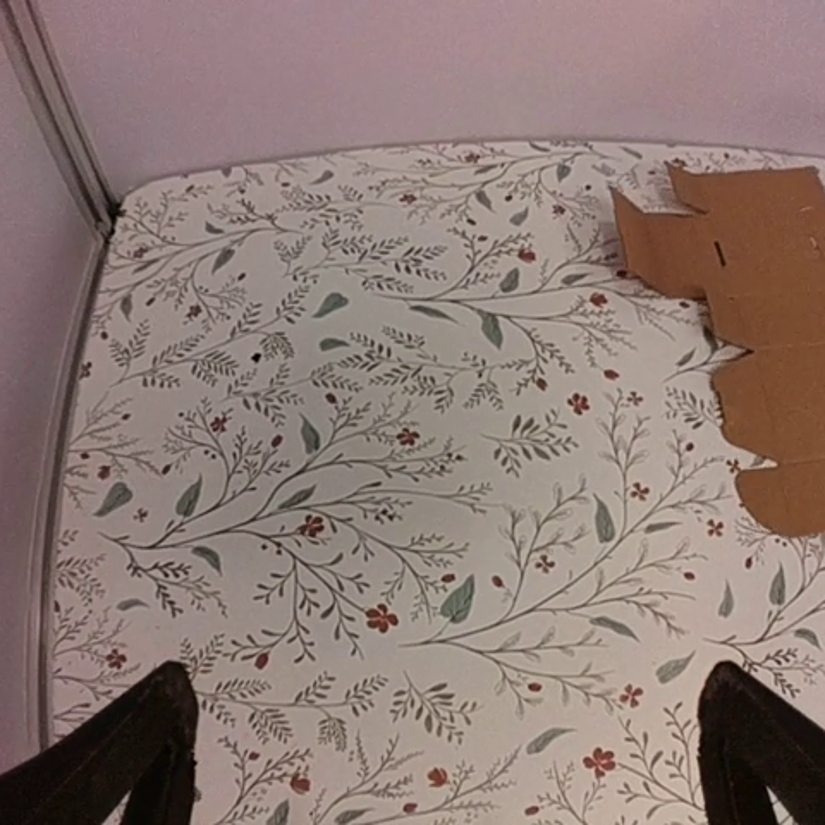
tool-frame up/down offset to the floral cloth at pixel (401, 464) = down: 4.6 inches
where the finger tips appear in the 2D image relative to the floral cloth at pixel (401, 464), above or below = below
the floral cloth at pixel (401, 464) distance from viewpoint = 15.6 inches
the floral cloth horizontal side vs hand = left
